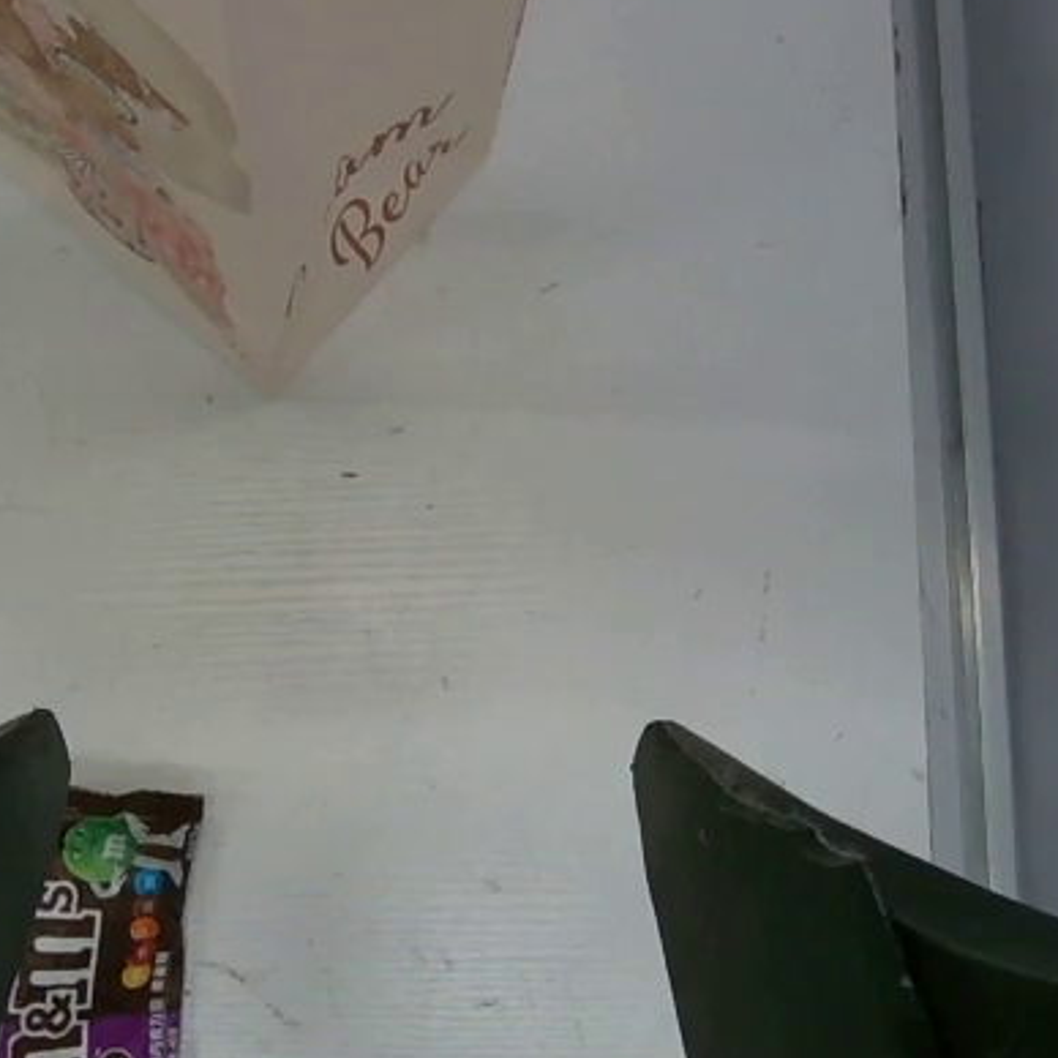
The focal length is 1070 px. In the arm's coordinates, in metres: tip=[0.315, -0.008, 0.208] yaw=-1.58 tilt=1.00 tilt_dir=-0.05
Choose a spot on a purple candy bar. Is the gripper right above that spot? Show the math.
Purple candy bar: pixel (94, 1034)
Where the gripper would land: (341, 745)
Gap right in the image ≈ -0.073 m
Gap up in the image ≈ -0.086 m
Image right, in the arm's axes = (cos(yaw), sin(yaw)) = (cos(-1.58), sin(-1.58)) = (-0.009, -1.000)
Image up, in the arm's axes = (-sin(yaw), cos(yaw)) = (1.000, -0.009)
Move = gap right · image right + gap up · image up = -0.073 · (-0.009, -1.000) + (-0.086) · (1.000, -0.009) = (-0.085, 0.074) m
Goal = tip + move = (0.315, -0.008) + (-0.085, 0.074) = (0.230, 0.066) m
Length of the move = √((-0.085)² + 0.074²) = 0.113 m
Lined up (within 0.02 m)? 0.113 ≥ 0.02, so no
